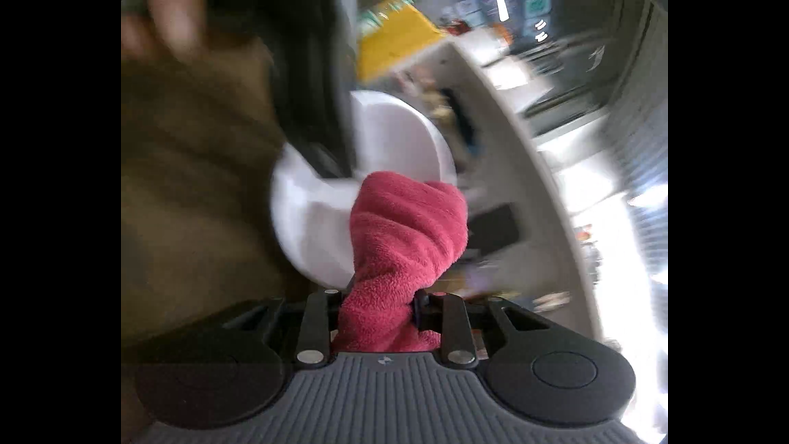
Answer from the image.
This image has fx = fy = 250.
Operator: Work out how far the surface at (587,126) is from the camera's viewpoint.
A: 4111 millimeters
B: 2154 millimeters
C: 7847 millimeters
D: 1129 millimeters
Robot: B
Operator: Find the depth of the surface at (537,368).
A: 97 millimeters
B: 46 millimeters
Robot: B
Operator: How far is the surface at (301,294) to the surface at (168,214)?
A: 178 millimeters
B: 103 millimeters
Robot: B
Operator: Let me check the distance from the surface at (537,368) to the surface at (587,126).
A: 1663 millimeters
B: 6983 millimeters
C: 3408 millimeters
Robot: C
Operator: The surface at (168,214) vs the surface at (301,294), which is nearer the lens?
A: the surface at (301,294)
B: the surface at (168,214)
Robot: B
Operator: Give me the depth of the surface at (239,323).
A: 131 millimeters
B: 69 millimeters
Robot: B
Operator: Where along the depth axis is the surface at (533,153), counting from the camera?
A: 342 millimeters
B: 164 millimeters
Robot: A
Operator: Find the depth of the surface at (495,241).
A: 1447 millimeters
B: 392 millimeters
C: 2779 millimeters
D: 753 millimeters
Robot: B
